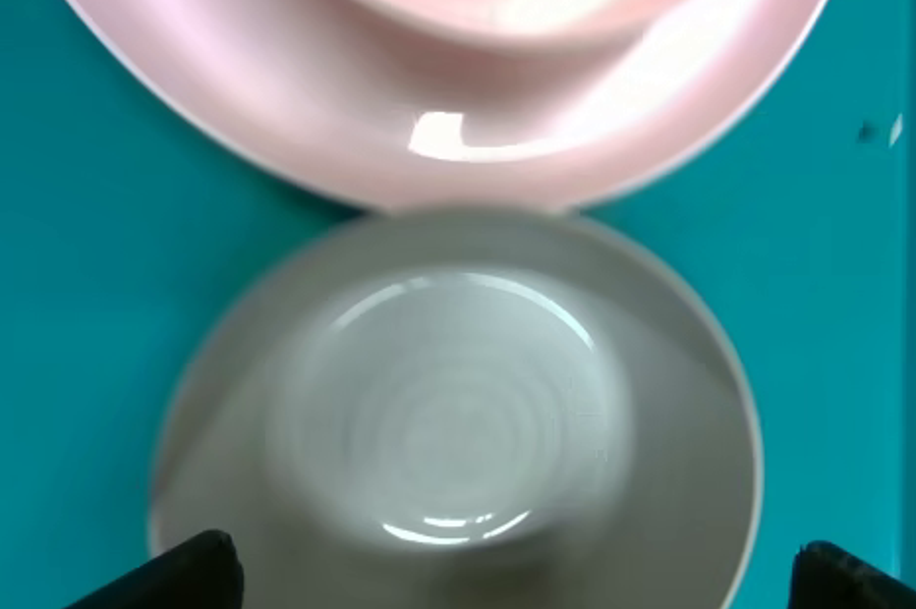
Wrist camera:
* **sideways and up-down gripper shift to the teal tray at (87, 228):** Left: 99 mm and up: 31 mm
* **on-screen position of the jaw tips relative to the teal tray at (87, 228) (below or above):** Below
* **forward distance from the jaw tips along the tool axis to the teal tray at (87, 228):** 73 mm
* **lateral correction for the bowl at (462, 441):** Left
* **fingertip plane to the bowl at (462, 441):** 69 mm
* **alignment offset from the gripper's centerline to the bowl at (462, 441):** Left: 14 mm and down: 26 mm
